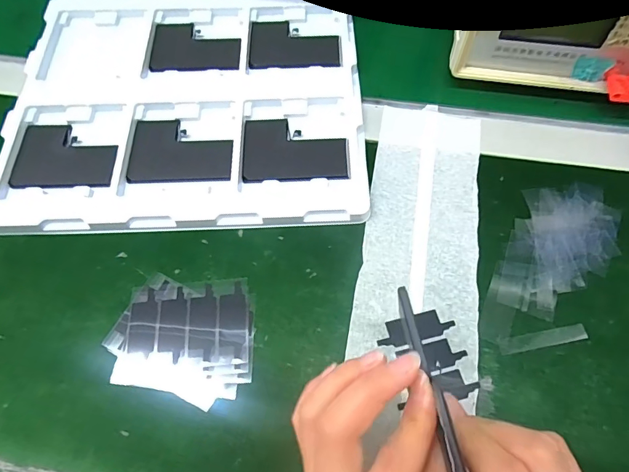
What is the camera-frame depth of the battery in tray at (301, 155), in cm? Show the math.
Edge pixels: (242, 152), (347, 148)
True size parallel to the image plane ~ 9.2 cm
Size in the image = sqrt((347 - 242)**2 + (152 - 148)**2) = 105 px
Focal length ~ 420 px
Distance = focal length * true size / size in the image = 420 * 9.2 / 105 = 36.8 cm
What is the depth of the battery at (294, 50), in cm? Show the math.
Edge pixels: (249, 47), (339, 44)
True size parallel to the image plane ~ 9.2 cm
Size in the image = sqrt((339 - 249)**2 + (47 - 44)**2) = 90 px
Distance = focal length * true size / size in the image = 420 * 9.2 / 90 = 42.9 cm
